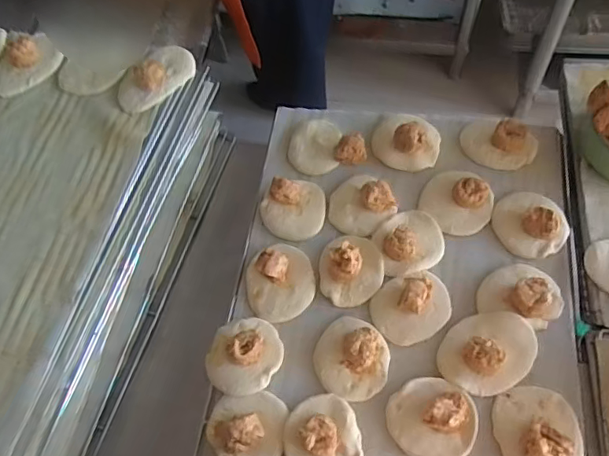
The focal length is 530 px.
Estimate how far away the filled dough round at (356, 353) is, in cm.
58.1
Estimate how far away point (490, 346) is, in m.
0.558
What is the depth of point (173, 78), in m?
0.690
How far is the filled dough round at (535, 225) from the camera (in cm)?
63.7
